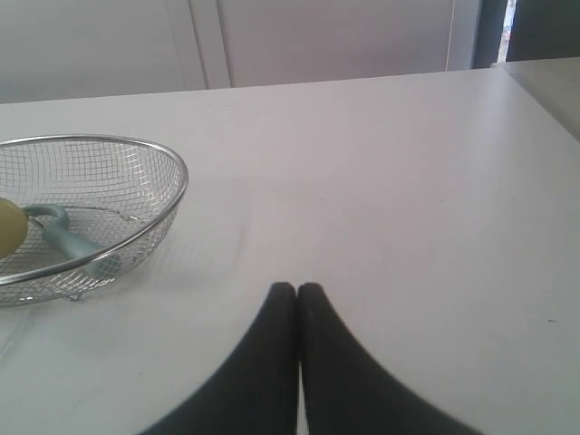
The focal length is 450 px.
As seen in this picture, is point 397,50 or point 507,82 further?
point 397,50

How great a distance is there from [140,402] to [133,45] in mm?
920

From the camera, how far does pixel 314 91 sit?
2.202ft

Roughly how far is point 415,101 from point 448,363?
0.408 metres

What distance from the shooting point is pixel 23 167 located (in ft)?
1.538

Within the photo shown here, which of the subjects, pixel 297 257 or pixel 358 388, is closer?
pixel 358 388

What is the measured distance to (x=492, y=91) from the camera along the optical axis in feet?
2.026

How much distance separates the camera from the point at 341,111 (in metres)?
0.607

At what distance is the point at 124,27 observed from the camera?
1.004 metres

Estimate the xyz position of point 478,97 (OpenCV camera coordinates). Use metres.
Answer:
(0.254, -0.136, 0.605)

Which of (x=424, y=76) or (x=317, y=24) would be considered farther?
(x=317, y=24)

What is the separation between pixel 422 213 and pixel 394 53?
70.5 centimetres

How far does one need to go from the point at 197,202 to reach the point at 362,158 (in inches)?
7.43

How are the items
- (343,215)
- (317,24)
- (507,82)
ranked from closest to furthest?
(343,215) < (507,82) < (317,24)

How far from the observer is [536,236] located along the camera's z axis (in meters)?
0.375

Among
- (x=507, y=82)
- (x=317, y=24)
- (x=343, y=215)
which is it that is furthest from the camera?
(x=317, y=24)

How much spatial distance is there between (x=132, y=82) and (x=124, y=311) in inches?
33.41

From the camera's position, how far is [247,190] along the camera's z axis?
46.8 cm

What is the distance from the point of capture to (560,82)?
2.050 ft

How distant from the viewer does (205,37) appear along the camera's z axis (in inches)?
39.87

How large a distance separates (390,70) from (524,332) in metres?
0.834

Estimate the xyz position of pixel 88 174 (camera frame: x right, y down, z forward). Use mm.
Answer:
(-209, -25, 468)

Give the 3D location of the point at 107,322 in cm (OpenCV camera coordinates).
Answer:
(-13.7, 9.3, 33.8)
